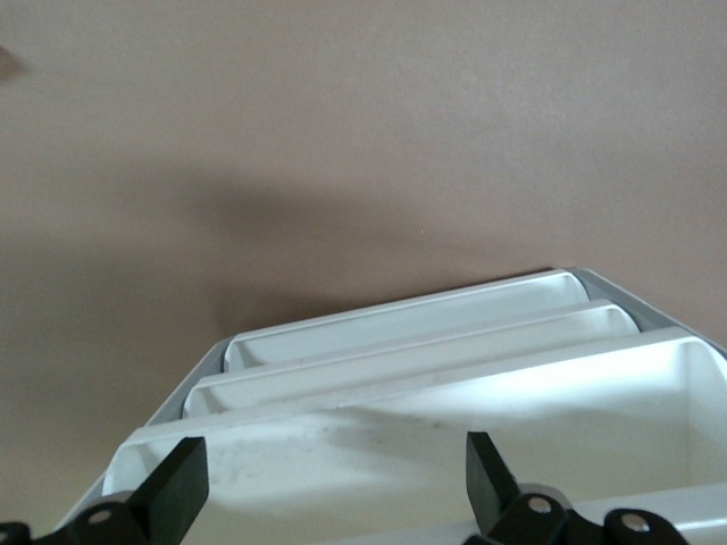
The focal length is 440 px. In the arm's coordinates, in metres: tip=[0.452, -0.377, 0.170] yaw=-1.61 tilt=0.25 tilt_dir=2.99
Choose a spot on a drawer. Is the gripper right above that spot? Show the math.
Drawer: pixel (397, 408)
Where the gripper would land: (344, 405)
Gap right in the picture ≈ 0.023 m
Gap up in the picture ≈ 0.000 m
Picture right, in the arm's axes = (cos(yaw), sin(yaw)) = (cos(-1.61), sin(-1.61)) = (-0.039, -0.999)
Picture up, in the arm's axes = (-sin(yaw), cos(yaw)) = (0.999, -0.039)
Move = gap right × picture right + gap up × picture up = 0.023 × (-0.039, -0.999) + 0.000 × (0.999, -0.039) = (-0.001, -0.023) m
Target = tip + move = (0.452, -0.377) + (-0.001, -0.023) = (0.451, -0.400) m
Length of the move = √((-0.001)² + (-0.023)²) = 0.023 m
Lined up (within 0.02 m)? 0.023 ≥ 0.02, so no
